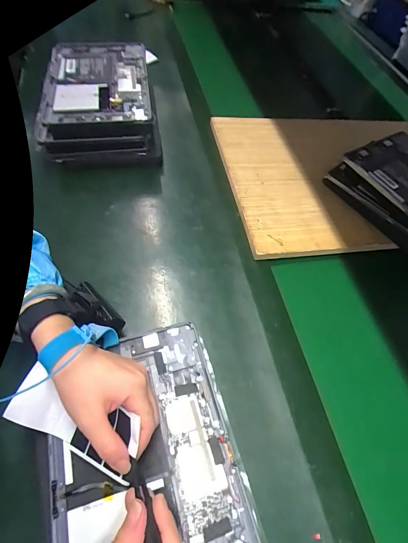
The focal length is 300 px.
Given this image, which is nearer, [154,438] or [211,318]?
[154,438]

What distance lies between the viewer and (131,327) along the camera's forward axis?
38.0 centimetres

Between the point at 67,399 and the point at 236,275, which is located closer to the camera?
the point at 67,399

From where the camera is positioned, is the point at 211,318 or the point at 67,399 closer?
the point at 67,399

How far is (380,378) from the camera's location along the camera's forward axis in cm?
40.3

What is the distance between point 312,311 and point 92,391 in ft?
1.060

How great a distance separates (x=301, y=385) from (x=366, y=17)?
4.335 feet

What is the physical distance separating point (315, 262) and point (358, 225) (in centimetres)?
10.1

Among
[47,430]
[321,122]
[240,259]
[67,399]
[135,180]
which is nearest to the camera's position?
[67,399]

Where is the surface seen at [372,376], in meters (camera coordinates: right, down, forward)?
(0.231, 0.144, 0.407)

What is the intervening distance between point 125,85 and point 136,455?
1.880 feet

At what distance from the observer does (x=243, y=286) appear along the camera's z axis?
0.418 meters

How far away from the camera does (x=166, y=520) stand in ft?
0.651

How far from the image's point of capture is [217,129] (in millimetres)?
590

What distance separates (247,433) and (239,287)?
18.0 centimetres

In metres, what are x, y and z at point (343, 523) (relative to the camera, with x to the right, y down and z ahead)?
(0.133, 0.241, 0.283)

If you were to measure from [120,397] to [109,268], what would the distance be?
0.708ft

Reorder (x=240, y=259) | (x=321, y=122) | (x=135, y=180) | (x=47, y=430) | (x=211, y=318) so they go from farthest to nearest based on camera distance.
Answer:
(x=321, y=122) > (x=135, y=180) > (x=240, y=259) > (x=211, y=318) > (x=47, y=430)

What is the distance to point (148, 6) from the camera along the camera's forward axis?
1057mm

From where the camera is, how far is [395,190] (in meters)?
0.458

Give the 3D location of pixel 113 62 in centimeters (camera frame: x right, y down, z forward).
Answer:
(-17.3, -40.3, 57.1)

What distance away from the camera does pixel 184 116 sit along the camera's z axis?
649mm

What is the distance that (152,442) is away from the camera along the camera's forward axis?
0.291 meters
